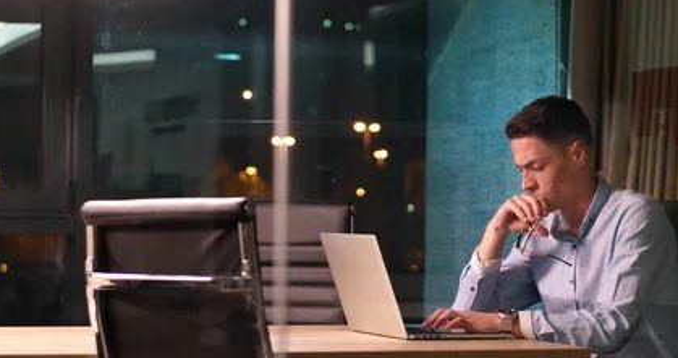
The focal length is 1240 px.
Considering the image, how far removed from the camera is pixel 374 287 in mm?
3097

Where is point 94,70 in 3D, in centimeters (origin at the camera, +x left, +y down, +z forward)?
(104, -46, 525)

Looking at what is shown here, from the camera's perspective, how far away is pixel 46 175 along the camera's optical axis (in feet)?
16.9

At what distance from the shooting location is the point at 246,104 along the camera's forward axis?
4.84 meters

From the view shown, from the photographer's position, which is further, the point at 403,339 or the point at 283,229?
the point at 283,229

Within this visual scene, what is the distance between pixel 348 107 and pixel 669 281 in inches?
57.9

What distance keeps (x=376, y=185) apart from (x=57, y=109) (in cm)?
169

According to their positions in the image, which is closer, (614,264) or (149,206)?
(149,206)

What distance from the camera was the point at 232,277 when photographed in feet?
8.18

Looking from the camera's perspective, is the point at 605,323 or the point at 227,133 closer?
the point at 605,323

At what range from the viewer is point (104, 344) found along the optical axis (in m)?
2.65

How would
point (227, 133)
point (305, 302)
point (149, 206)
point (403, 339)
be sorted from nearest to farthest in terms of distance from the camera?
point (149, 206) < point (403, 339) < point (305, 302) < point (227, 133)

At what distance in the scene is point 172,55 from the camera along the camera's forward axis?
520cm

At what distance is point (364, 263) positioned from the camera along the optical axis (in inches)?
122

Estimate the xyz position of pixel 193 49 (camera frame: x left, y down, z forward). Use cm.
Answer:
(61, -54, 519)

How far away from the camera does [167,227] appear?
252cm

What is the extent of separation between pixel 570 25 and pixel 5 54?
8.31 feet

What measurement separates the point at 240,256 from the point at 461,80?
2032mm

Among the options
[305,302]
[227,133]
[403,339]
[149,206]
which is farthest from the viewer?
[227,133]

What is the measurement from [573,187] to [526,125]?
286 mm

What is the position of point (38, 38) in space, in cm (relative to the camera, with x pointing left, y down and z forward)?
(131, -61, 537)

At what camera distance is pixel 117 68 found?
525 cm

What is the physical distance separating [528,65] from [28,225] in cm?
223
